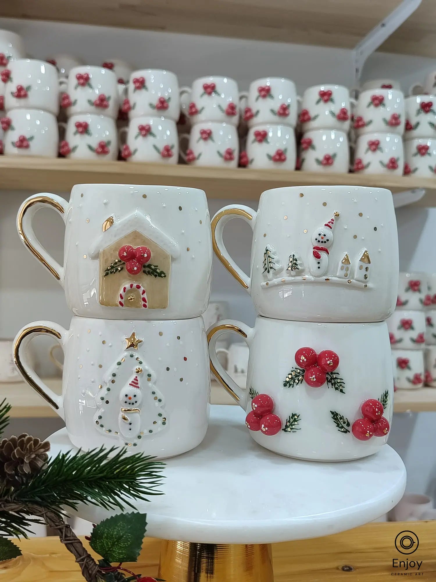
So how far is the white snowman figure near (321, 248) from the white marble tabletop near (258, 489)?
6 inches
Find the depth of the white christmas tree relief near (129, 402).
18 inches
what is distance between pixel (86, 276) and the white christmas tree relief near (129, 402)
3 inches
